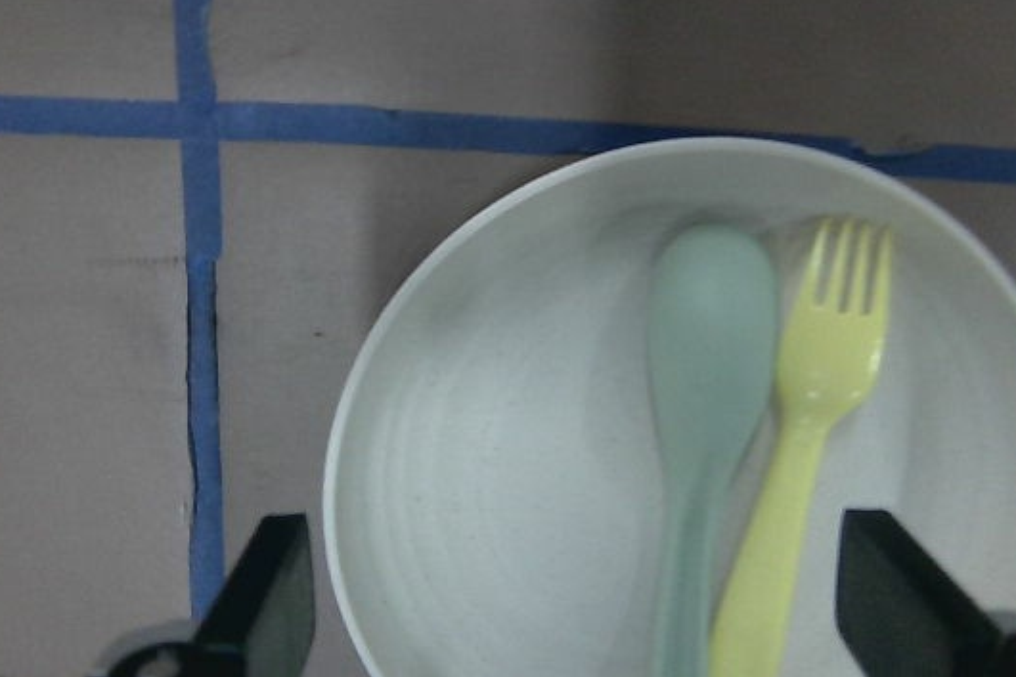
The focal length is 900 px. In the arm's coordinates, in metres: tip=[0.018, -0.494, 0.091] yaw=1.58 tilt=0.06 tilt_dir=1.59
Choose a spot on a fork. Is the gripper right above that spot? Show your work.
Fork: pixel (831, 343)
Where the gripper would land: (537, 389)
Gap right in the picture ≈ 0.076 m
Gap up in the picture ≈ 0.016 m
Picture right, in the arm's axes = (cos(yaw), sin(yaw)) = (cos(1.58), sin(1.58)) = (-0.009, 1.000)
Picture up, in the arm's axes = (-sin(yaw), cos(yaw)) = (-1.000, -0.009)
Move = gap right · picture right + gap up · picture up = 0.076 · (-0.009, 1.000) + 0.016 · (-1.000, -0.009) = (-0.017, 0.076) m
Goal = tip + move = (0.018, -0.494) + (-0.017, 0.076) = (0.001, -0.418) m
Distance to move = √((-0.017)² + 0.076²) = 0.078 m
Lined up (within 0.02 m)? 0.078 ≥ 0.02, so no
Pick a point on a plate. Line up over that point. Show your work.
Plate: pixel (496, 482)
Where the gripper would land: (537, 389)
Gap right in the picture ≈ -0.012 m
Gap up in the picture ≈ -0.028 m
Picture right, in the arm's axes = (cos(yaw), sin(yaw)) = (cos(1.58), sin(1.58)) = (-0.009, 1.000)
Picture up, in the arm's axes = (-sin(yaw), cos(yaw)) = (-1.000, -0.009)
Move = gap right · picture right + gap up · picture up = -0.012 · (-0.009, 1.000) + (-0.028) · (-1.000, -0.009) = (0.028, -0.012) m
Goal = tip + move = (0.018, -0.494) + (0.028, -0.012) = (0.046, -0.506) m
Distance to move = √(0.028² + (-0.012)²) = 0.030 m
Lined up to begin with (within 0.02 m)? 0.030 ≥ 0.02, so no
